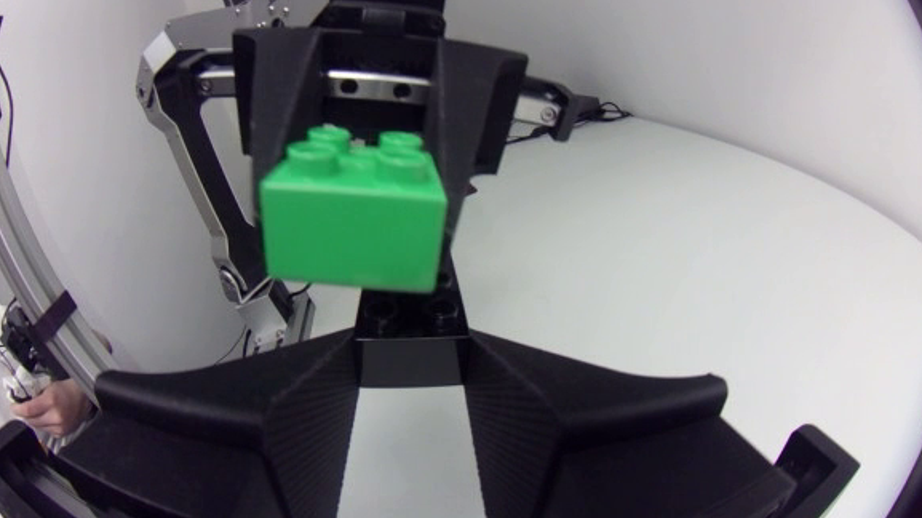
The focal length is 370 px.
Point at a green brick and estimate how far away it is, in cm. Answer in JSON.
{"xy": [352, 197], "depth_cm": 5.8}
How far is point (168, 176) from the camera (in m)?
1.295
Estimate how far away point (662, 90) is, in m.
0.682
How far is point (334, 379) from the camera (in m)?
0.077
